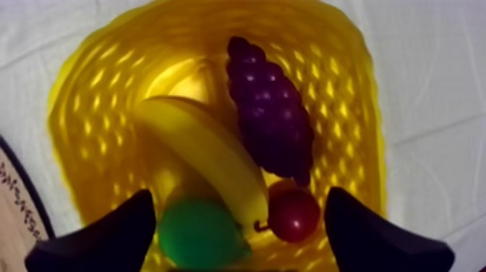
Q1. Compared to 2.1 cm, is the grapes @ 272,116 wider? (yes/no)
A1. Yes

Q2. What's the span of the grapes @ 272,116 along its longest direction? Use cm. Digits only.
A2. 10.4

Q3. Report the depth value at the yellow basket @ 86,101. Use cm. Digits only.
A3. 14.7

